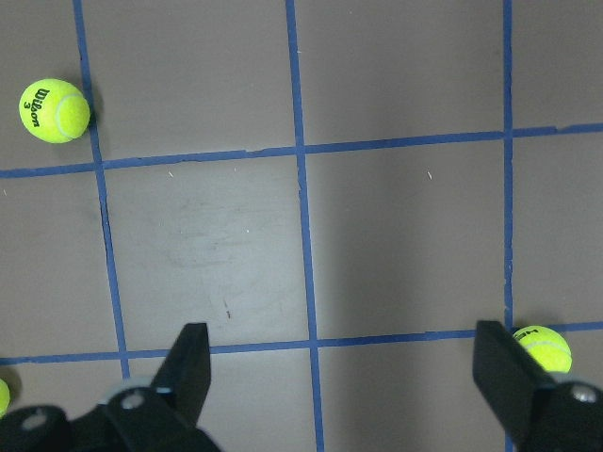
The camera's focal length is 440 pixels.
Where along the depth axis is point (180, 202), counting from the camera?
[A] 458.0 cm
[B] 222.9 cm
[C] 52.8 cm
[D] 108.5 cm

C

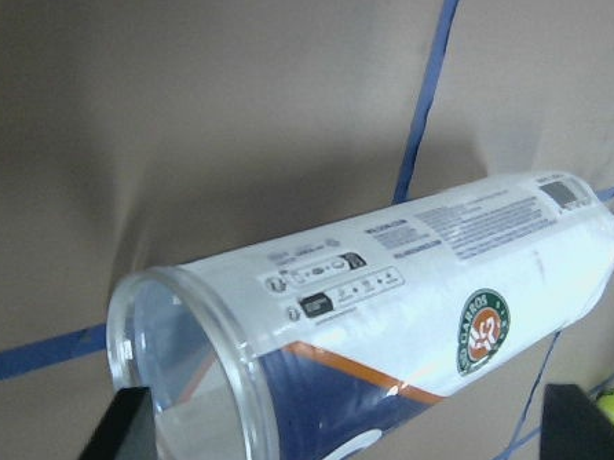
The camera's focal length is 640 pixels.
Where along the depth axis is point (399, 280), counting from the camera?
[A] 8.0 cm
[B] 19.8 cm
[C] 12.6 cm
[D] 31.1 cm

B

